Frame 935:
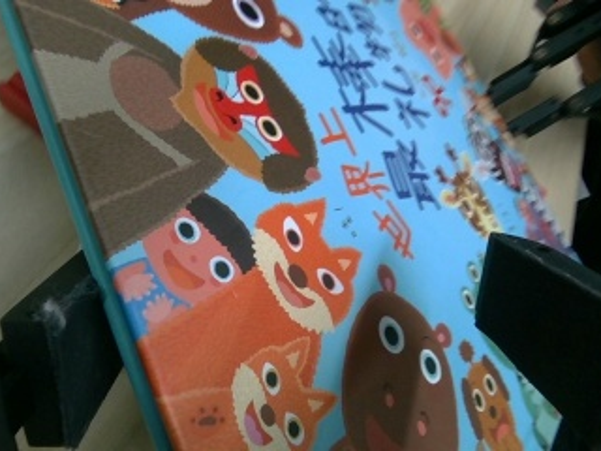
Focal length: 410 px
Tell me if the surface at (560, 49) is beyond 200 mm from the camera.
yep

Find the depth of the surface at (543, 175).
305 mm

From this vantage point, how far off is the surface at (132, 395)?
123 mm

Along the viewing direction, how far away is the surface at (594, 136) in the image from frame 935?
435 mm

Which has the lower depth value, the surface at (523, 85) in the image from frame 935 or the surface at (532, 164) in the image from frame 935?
the surface at (523, 85) in the image from frame 935

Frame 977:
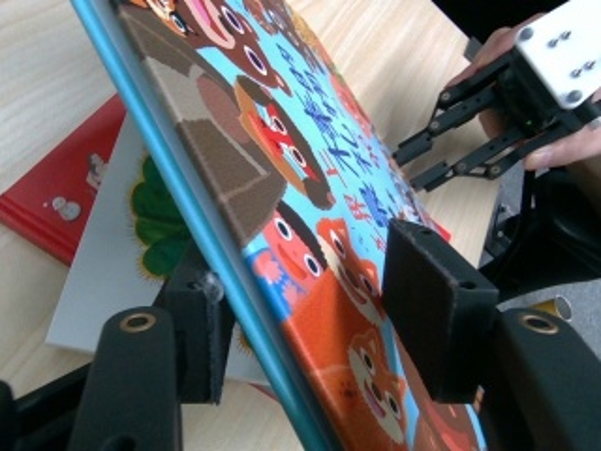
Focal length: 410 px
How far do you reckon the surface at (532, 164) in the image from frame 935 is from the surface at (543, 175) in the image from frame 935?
12 mm

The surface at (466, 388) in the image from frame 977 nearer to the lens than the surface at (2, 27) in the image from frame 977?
yep

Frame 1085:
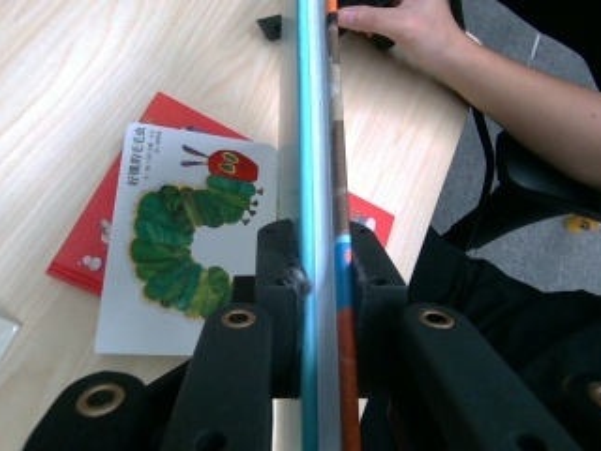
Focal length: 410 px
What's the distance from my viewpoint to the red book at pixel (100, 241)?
302 mm

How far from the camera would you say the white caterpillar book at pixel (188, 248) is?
311 mm

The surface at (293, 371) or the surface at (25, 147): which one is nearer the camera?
the surface at (293, 371)

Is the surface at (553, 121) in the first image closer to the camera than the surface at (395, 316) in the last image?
nope

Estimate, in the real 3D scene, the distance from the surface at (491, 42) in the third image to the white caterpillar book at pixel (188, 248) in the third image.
1670 mm

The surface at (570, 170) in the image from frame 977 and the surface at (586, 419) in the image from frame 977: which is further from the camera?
the surface at (570, 170) in the image from frame 977

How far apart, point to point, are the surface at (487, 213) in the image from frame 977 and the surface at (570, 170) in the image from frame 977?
110 mm

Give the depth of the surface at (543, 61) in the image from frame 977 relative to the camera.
241 mm

